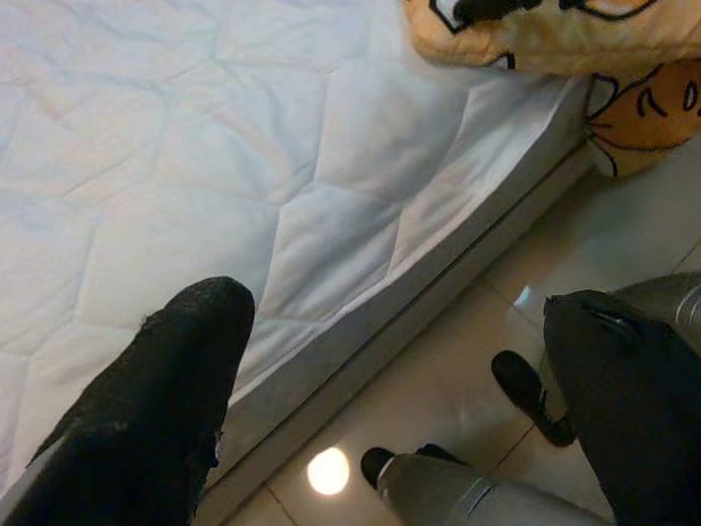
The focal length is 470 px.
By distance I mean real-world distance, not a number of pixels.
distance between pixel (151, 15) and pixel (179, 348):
41 cm
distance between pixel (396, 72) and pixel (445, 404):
61 cm
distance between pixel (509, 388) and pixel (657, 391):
79 cm
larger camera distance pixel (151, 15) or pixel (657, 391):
Pixel (151, 15)
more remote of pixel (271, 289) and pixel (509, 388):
Pixel (509, 388)
